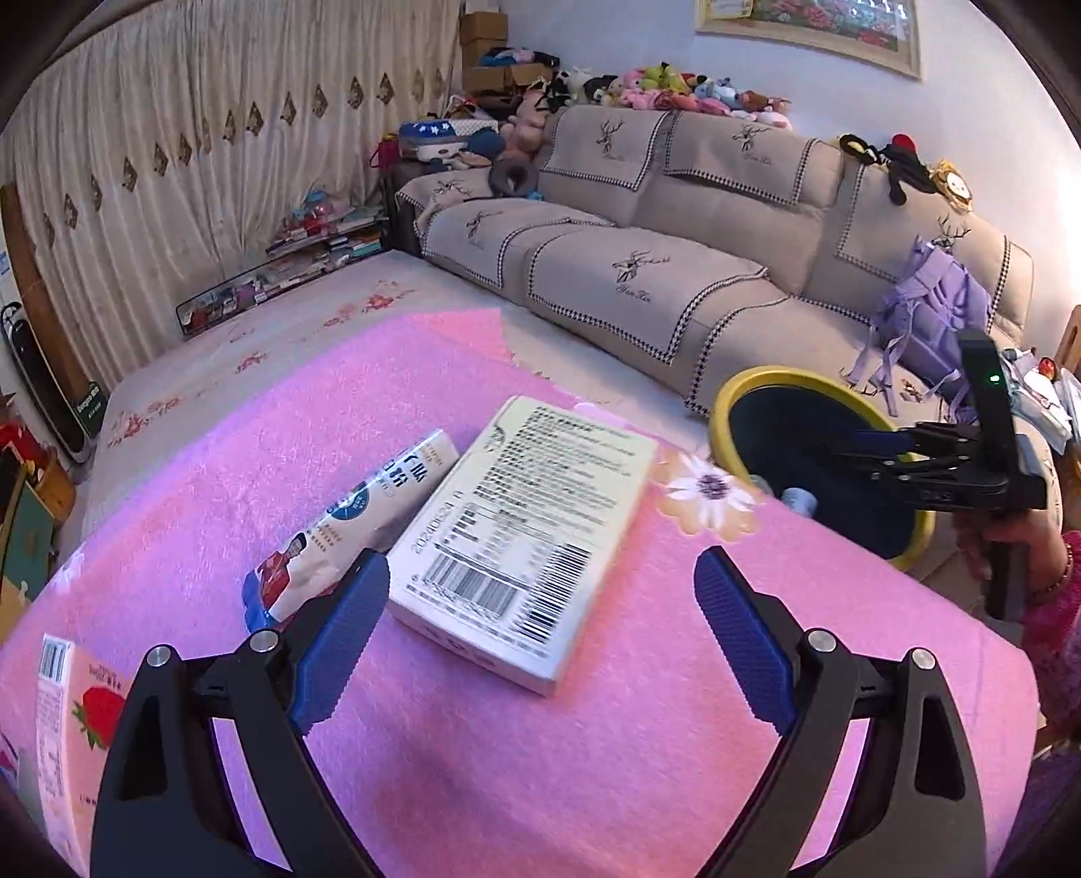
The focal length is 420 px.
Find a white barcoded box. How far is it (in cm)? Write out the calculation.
Pixel: (528, 533)
Endpoints: (435, 489), (607, 572)
Size in pixels = √((607 − 435)² + (572 − 489)²) = 191 px
Physical size ≈ 6.8 cm
Depth = focal length × physical size / size in pixels = 420 × 6.8 / 191 = 15.0 cm
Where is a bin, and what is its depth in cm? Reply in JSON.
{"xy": [743, 385], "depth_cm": 33.1}
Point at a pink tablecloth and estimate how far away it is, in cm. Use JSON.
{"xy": [472, 756], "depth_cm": 11.3}
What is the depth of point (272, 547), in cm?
16.5
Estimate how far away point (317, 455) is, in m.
0.197
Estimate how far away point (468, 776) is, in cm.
10.7
